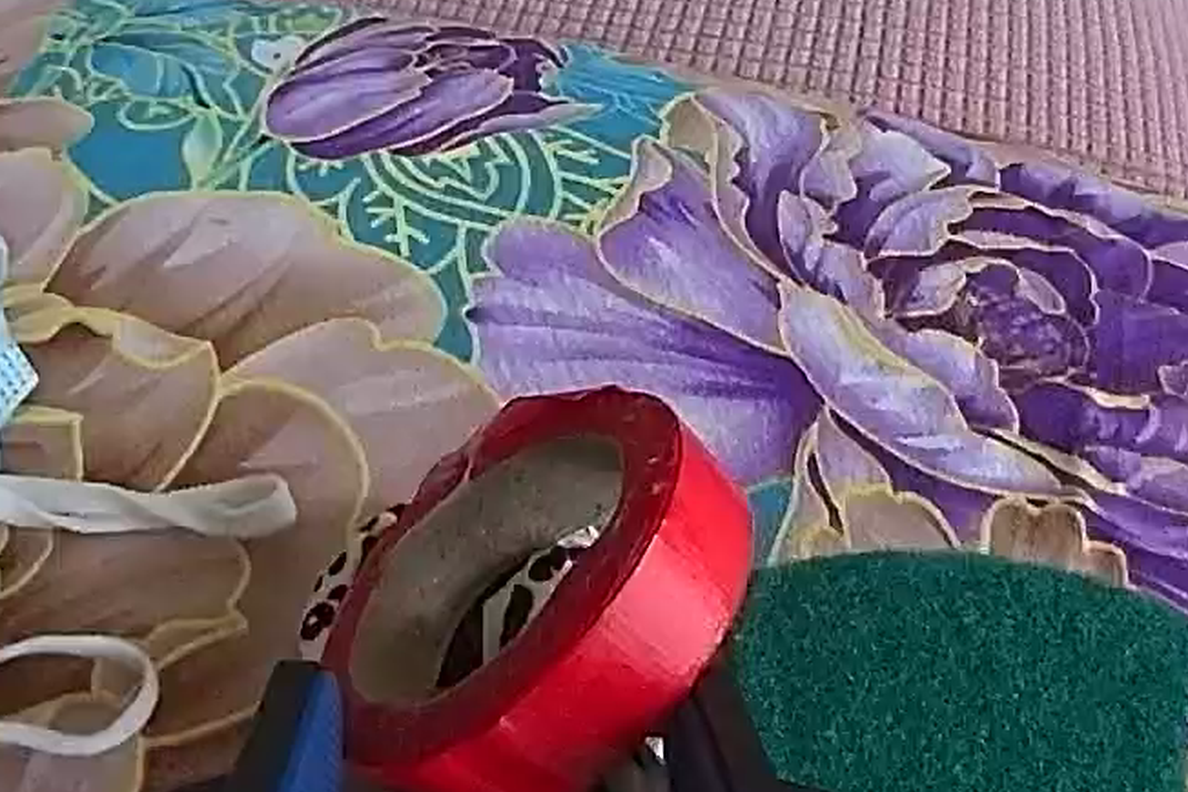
The red tape roll at (494, 745) width in millimetres? Roughly is fine. Format: JSON Answer: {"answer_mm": 47}
Estimate the distance from the camera to the red tape roll at (494, 745). Give it in millimetres. Roughly is fine. Format: JSON Answer: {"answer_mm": 104}
